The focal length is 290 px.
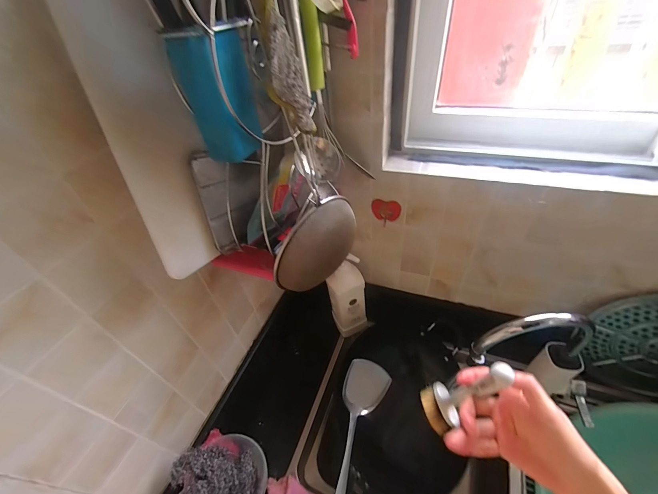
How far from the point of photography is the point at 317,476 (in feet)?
2.06

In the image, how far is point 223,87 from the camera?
0.877 feet

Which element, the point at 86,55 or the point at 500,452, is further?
the point at 500,452

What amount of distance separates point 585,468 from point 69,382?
1.784 ft

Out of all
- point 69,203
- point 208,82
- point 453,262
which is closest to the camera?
point 208,82

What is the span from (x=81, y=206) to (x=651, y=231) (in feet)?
2.68

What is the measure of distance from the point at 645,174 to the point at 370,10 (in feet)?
1.66

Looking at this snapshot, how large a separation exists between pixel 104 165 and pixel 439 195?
1.735 ft

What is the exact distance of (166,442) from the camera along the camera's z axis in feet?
1.65

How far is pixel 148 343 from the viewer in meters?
0.43

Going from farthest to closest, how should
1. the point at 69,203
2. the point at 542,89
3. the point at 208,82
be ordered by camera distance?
the point at 542,89 > the point at 69,203 > the point at 208,82

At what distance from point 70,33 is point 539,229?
68.8 cm

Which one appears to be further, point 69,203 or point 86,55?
point 69,203

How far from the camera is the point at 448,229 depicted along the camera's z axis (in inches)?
23.84

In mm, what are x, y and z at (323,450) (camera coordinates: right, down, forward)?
(-14, 469, 665)

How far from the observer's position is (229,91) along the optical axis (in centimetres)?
27.7

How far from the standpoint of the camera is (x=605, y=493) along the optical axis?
252mm

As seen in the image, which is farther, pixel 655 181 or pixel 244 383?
pixel 244 383

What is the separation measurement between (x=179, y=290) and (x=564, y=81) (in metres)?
1.03

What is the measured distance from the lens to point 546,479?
0.940 ft

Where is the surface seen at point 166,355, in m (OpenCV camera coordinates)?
(-0.262, 0.175, 0.465)

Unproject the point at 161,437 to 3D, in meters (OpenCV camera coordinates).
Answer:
(-0.286, 0.323, 0.491)

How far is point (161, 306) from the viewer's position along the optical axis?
0.44 meters
